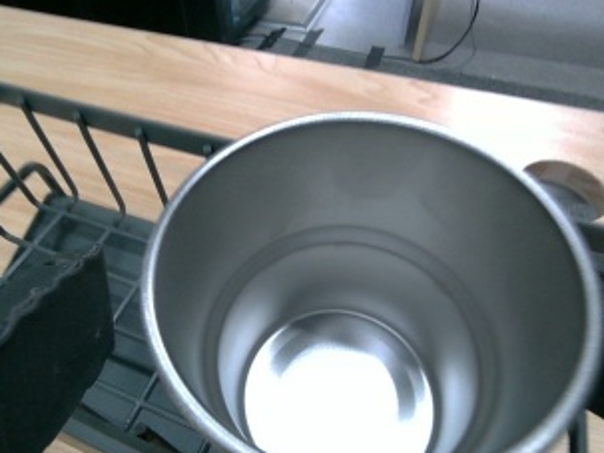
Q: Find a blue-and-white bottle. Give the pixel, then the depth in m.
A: no blue-and-white bottle visible
